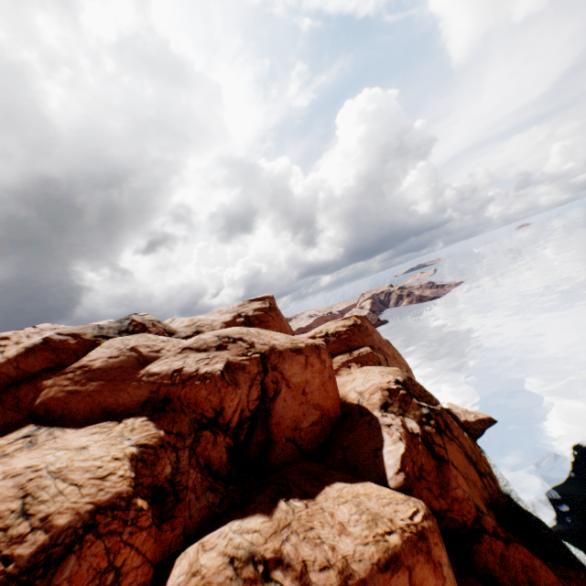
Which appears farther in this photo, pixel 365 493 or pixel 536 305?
pixel 536 305

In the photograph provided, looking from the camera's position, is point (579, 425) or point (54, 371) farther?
point (579, 425)

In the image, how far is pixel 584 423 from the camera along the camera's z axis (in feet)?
114

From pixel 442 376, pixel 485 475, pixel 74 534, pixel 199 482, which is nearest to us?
pixel 74 534

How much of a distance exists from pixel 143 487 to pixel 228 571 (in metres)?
5.73

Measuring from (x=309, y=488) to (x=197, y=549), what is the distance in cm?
676

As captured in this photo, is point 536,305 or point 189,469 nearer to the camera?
point 189,469

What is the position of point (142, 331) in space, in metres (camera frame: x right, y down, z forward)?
(-13.62, 3.52, 26.50)

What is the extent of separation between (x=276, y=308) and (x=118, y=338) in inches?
711

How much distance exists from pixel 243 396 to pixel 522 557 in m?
22.0

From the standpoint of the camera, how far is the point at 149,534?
13.4m

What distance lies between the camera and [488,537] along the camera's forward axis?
20609mm

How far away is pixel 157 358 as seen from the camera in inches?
918

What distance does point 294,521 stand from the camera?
15.0 m

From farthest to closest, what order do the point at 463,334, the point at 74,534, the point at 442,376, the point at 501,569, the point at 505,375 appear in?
the point at 463,334 > the point at 442,376 > the point at 505,375 > the point at 501,569 > the point at 74,534

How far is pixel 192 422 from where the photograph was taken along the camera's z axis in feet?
64.0

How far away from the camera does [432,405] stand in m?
29.5

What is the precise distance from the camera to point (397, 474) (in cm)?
1980

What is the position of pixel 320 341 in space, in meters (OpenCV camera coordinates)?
(2.81, 5.09, 30.47)

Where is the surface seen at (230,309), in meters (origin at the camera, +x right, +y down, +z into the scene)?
(-7.53, 2.03, 35.16)

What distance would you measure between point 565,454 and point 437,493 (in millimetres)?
22688

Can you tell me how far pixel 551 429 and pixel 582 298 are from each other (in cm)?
5382

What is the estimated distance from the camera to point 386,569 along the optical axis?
44.5 ft
